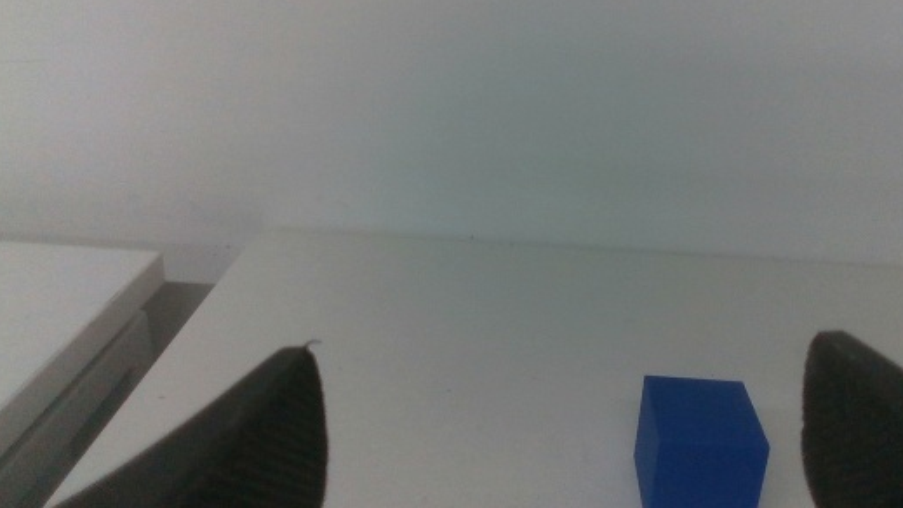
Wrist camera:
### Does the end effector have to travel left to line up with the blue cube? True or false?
false

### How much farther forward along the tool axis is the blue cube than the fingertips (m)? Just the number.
0.189

